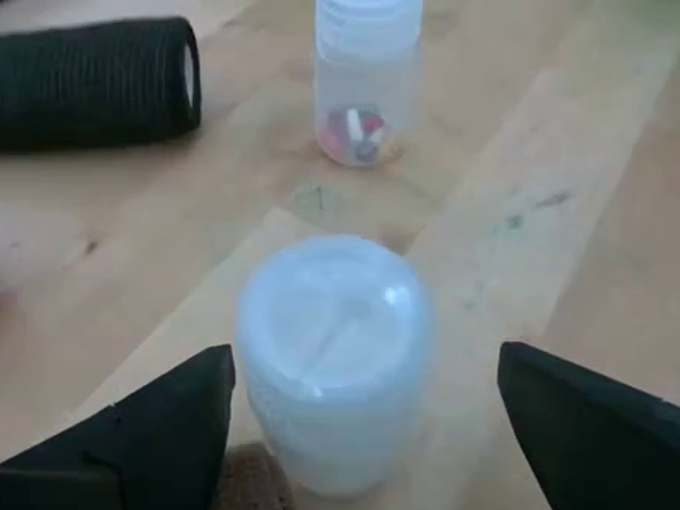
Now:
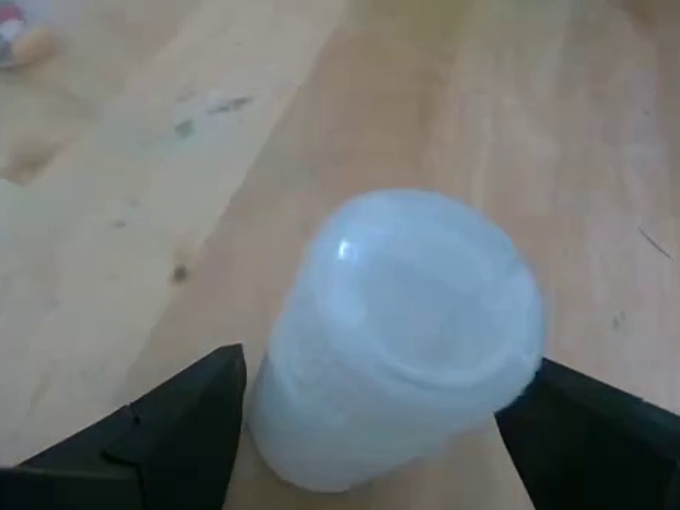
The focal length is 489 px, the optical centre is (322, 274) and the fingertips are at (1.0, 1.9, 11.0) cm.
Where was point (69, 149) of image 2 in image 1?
[423, 236]
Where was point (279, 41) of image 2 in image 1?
[593, 136]
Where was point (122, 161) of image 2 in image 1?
[466, 249]
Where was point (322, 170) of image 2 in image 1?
[649, 265]
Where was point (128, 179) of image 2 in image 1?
[472, 265]
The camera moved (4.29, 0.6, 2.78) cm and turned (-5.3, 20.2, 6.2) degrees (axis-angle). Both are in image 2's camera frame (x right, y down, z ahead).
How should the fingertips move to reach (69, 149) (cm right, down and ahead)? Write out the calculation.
Match in image 1: (423, 236)
Lens distortion: small
Corrected for the turn = (423, 236) rotated by (5.3, -20.2, -6.2) degrees = (242, 189)
Parallax in x = 242 - 69 = 173 px
Pixels from centre = 242 - 322 = -80 px
Depth = (focal length * move right - pixels from centre * move ahead) / parallax = (489 * 4.29 - (-80) * 2.78) / 173 = (2097.81 - (-222.4)) / 173 = 2320.21 / 173 = 13.4 cm
Right of the camera = (x - centre x) * depth / focal length = (69 - 322) * 13.4 / 489 = -6.9 cm
Down from the camera = (y - centre y) * depth / focal length = (149 - 274) * 13.4 / 489 = -3.4 cm
From the fingertips = (right, down, depth) - fingertips = (-6.9, -3.4, 13.4) - (1.0, 1.9, 11.0) = (-7.9, -5.3, 2.4) cm
If I closed now, would that point be between the fingertips? no
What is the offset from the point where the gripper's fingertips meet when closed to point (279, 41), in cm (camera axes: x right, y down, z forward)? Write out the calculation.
Match in image 1: (593, 136)
Lens distortion: small
Corrected for the turn = (593, 136) rotated by (5.3, -20.2, -6.2) degrees = (386, 87)
Parallax in x = 386 - 279 = 107 px
Pixels from centre = 386 - 322 = 64 px
Depth = (focal length * move right - pixels from centre * move ahead) / parallax = (489 * 4.29 - 64 * 2.78) / 107 = (2097.81 - 177.92) / 107 = 1919.89 / 107 = 17.9 cm
Right of the camera = (x - centre x) * depth / focal length = (279 - 322) * 17.9 / 489 = -1.6 cm
Down from the camera = (y - centre y) * depth / focal length = (41 - 274) * 17.9 / 489 = -8.5 cm
From the fingertips = (right, down, depth) - fingertips = (-1.6, -8.5, 17.9) - (1.0, 1.9, 11.0) = (-2.6, -10.4, 6.9) cm
If I closed now, would that point be between the fingertips? no
